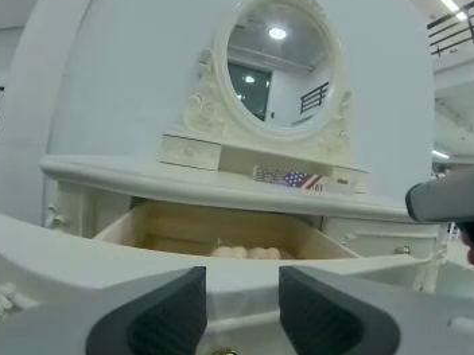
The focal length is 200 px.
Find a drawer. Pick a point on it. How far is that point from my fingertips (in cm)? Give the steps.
Where the fingertips would meet: at (256, 262), depth ≈ 11.0 cm
Drawer: at (178, 151), depth ≈ 54.8 cm
Forward = object depth − fingertip depth = 54.8 − 11.0 = 43.8 cm
Right of the fingertips ≈ -18.7 cm
Down from the fingertips ≈ -10.4 cm
Straight-line distance = √(forward² + right² + down²) = √(43.8² + (-18.7)² + (-10.4)²) = 48.7 cm
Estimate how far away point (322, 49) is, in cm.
79.0
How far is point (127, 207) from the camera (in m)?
0.287
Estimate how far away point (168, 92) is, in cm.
66.6
